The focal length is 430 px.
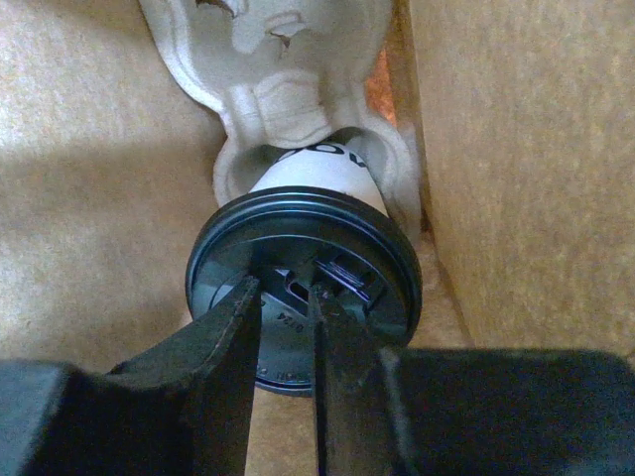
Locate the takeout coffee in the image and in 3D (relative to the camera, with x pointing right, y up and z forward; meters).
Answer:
(311, 174), at (-0.003, 0.027, 0.182)

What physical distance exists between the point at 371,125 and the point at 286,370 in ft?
0.426

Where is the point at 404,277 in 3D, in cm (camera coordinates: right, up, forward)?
(3.1, -1.4, 15.6)

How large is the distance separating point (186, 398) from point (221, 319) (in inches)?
1.69

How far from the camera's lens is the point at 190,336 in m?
0.091

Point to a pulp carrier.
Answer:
(281, 68)

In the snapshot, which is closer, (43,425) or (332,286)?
(43,425)

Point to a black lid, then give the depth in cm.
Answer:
[360,248], 14.7 cm

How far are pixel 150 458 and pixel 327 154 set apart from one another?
0.551 ft

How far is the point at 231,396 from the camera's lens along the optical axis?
9.6cm

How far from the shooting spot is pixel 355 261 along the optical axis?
0.479 ft

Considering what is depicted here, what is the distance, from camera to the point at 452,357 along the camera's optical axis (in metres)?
0.035

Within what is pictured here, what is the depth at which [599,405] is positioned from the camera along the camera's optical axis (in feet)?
0.108

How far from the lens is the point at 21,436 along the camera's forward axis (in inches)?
1.20

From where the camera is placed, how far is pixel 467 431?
0.103 ft

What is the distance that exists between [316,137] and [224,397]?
14.9cm

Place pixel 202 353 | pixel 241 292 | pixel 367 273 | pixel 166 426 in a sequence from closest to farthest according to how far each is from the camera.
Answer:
pixel 166 426 < pixel 202 353 < pixel 241 292 < pixel 367 273

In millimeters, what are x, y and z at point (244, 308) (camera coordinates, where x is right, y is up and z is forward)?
(-20, -19, 114)

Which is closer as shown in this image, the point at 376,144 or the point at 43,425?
the point at 43,425

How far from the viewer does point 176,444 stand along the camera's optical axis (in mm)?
58
